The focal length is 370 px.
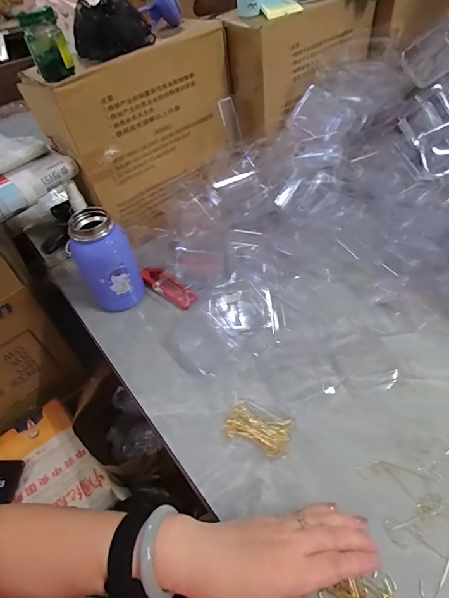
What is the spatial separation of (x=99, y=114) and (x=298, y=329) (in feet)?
1.299

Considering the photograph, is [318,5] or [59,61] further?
[318,5]

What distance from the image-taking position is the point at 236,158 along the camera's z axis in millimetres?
597

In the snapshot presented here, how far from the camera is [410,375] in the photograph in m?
0.436

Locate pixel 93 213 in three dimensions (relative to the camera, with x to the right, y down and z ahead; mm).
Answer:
(-174, -114, 490)

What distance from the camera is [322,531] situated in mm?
308

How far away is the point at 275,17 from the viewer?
552 mm

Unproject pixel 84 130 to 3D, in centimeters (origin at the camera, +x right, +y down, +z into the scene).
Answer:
(-18.8, -22.6, 49.6)

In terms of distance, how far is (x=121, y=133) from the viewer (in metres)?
0.534

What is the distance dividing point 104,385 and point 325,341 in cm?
48.9

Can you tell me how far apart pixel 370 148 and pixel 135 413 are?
68.5 cm

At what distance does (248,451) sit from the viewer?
15.47 inches

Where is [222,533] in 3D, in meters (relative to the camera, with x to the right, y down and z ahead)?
(-0.001, 0.196, 0.308)

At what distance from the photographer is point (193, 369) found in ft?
1.538

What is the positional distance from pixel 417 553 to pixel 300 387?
0.599 ft

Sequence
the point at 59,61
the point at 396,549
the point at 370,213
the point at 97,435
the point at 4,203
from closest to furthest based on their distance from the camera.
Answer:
1. the point at 396,549
2. the point at 59,61
3. the point at 4,203
4. the point at 370,213
5. the point at 97,435

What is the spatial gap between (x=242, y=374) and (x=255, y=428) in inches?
2.87

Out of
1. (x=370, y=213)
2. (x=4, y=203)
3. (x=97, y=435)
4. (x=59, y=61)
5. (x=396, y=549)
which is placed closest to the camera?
(x=396, y=549)

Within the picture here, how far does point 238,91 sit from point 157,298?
1.184ft

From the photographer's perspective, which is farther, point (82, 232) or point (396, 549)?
point (82, 232)

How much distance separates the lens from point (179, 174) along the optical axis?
2.087ft

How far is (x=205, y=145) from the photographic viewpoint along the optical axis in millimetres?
634

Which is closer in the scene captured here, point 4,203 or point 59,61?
point 59,61
